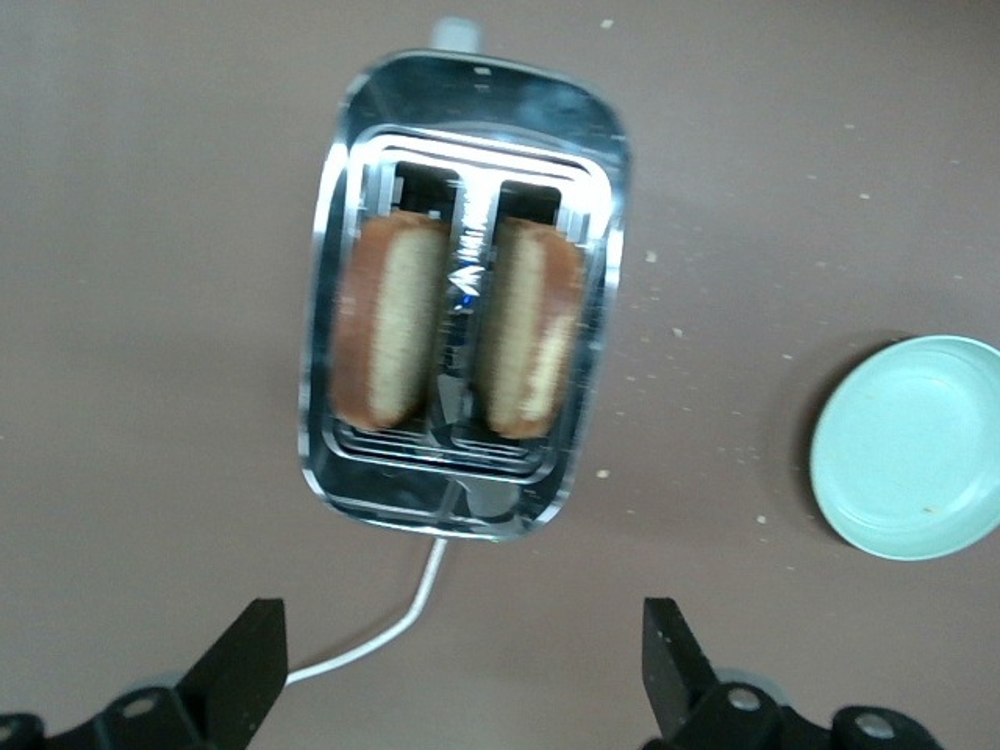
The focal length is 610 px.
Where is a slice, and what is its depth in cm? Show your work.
Pixel: (391, 282)
Edge pixels: (370, 428), (401, 211)
Size in pixels = √((401 - 370)² + (428 - 211)²) = 219 px
Physical size ≈ 10.1 cm
Depth = focal length · physical size / size in pixels = 610 · 10.1 / 219 = 28.1 cm
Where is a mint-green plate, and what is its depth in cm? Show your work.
Pixel: (903, 461)
Edge pixels: (905, 341), (905, 558)
Size in pixels = 558 - 341 = 217 px
Physical size ≈ 19.4 cm
Depth = focal length · physical size / size in pixels = 610 · 19.4 / 217 = 54.5 cm
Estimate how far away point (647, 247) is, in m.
0.484
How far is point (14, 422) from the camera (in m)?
0.483
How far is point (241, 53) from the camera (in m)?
0.441
